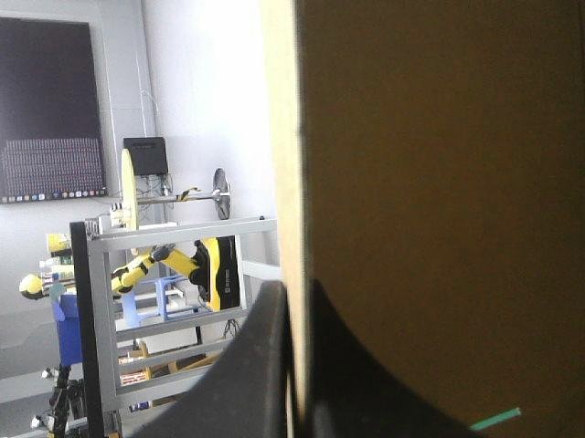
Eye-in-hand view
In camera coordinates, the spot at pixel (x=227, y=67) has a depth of 3.11 meters.
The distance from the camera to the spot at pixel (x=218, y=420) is 0.06 meters.
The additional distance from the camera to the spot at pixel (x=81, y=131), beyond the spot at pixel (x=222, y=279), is 1.72 meters.
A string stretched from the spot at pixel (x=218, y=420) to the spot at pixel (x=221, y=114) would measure 3.35 meters.
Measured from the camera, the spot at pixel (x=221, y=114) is 3.31 meters away.
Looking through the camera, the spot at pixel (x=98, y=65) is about 5.15 meters away.
